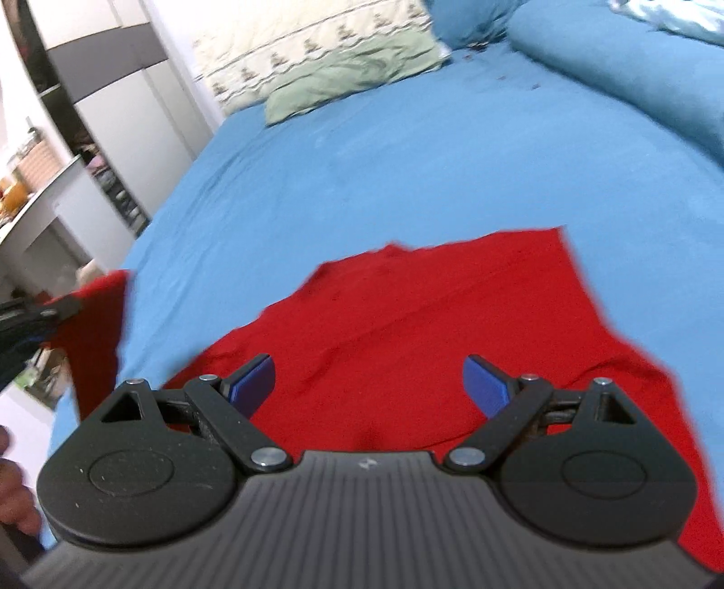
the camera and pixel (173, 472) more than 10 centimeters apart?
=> no
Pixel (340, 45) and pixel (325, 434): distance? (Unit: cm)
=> 141.2 centimeters
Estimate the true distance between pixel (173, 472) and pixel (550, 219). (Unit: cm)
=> That's roughly 43.3 centimeters.
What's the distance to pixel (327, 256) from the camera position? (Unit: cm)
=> 44.8 centimeters.
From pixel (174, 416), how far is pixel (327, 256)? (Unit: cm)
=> About 37.8 centimeters apart.
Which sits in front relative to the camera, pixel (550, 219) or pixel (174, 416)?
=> Closer: pixel (174, 416)
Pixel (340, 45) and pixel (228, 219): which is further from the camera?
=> I think pixel (340, 45).
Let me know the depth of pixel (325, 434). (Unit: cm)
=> I'd estimate 26.5 centimeters.
